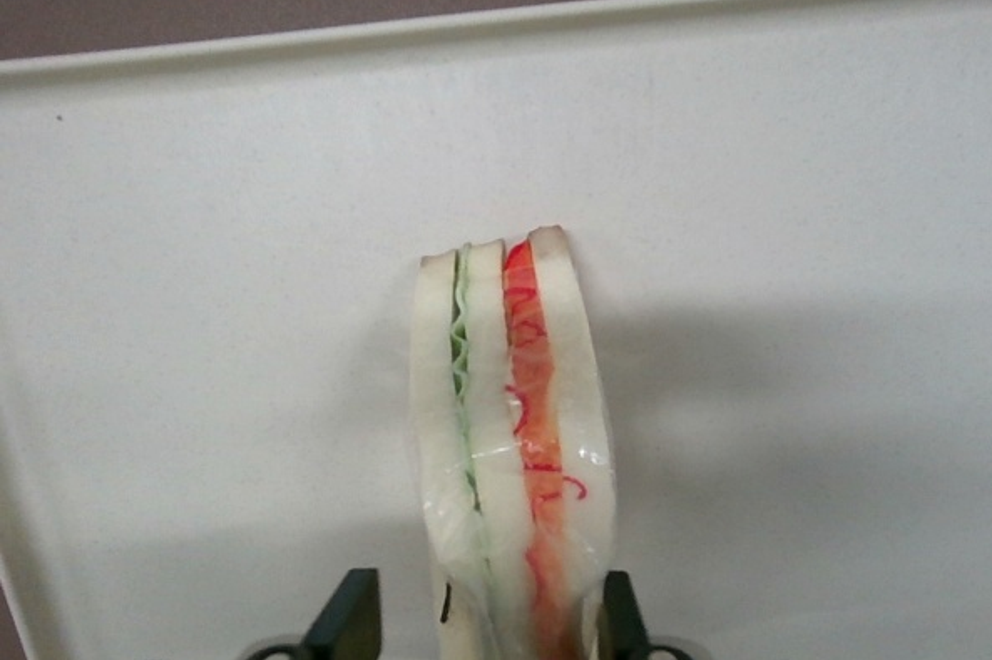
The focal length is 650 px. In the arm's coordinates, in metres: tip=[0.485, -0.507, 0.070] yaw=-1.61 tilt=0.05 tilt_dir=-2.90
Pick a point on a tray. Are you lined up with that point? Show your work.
Tray: pixel (805, 181)
Going straight down, the gripper lands at: (491, 598)
Offset right in the picture ≈ 0.099 m
Offset up in the picture ≈ 0.106 m
Picture right, in the arm's axes = (cos(yaw), sin(yaw)) = (cos(-1.61), sin(-1.61)) = (-0.039, -0.999)
Picture up, in the arm's axes = (-sin(yaw), cos(yaw)) = (0.999, -0.039)
Move = offset right × picture right + offset up × picture up = 0.099 × (-0.039, -0.999) + 0.106 × (0.999, -0.039) = (0.102, -0.103) m
New position = tip + move = (0.485, -0.507) + (0.102, -0.103) = (0.587, -0.610) m
Length of the move = √(0.102² + (-0.103)²) = 0.145 m
Lined up (within 0.02 m)? 0.145 ≥ 0.02, so no
